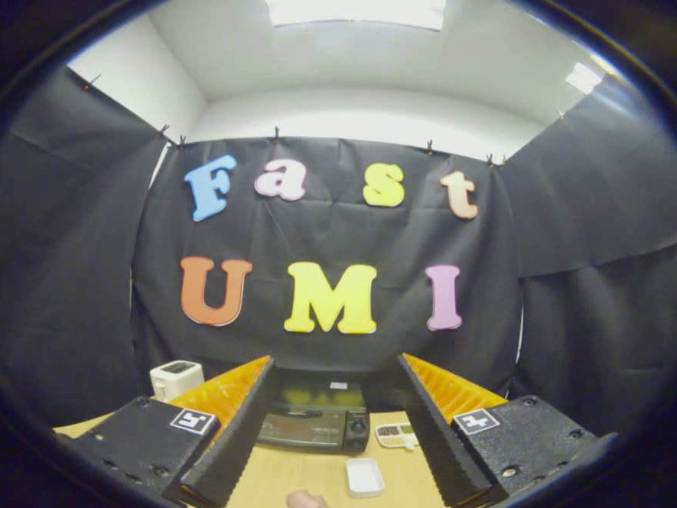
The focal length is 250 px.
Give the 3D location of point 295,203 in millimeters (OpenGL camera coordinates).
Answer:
(-182, 249, -1020)

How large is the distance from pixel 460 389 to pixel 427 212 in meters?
1.05

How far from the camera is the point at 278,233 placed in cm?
98.2

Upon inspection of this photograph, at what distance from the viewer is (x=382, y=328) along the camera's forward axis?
907mm

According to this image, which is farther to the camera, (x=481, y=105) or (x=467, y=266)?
(x=481, y=105)

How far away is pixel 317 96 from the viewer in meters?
1.55

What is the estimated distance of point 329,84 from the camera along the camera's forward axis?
1.63m

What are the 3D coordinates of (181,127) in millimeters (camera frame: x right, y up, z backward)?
(-1277, 1203, -1426)

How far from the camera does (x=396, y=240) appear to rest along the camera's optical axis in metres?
1.02

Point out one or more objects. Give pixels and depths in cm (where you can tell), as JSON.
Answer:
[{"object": "toaster oven", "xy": [316, 418], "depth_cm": 44.7}, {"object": "white rounded toaster", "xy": [177, 378], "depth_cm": 55.6}, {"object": "square black-and-white marker", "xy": [193, 421], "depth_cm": 5.6}, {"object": "shallow white rectangular dish", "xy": [365, 476]}, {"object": "orange corrugated backing", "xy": [223, 389], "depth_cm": 9.5}]

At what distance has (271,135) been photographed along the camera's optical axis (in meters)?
1.15

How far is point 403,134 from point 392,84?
2.951 ft

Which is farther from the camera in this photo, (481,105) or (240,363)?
(481,105)

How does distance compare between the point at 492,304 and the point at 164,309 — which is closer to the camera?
the point at 164,309

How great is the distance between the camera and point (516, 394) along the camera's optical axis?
0.80 meters

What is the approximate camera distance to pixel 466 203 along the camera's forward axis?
1.08m

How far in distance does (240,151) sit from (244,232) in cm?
51.5

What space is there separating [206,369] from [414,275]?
970 millimetres
